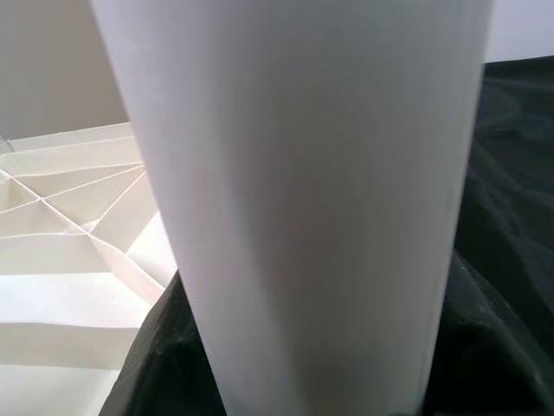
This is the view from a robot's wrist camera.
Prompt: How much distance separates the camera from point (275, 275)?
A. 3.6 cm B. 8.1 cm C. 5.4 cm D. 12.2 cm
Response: C

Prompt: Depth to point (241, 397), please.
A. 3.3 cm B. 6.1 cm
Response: B

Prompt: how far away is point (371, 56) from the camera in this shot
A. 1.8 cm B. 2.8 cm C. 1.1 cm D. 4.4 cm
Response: D

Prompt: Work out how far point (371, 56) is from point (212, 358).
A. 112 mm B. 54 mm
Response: B

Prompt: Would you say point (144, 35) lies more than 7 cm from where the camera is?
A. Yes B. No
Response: B

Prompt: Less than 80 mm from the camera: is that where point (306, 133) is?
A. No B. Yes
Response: B

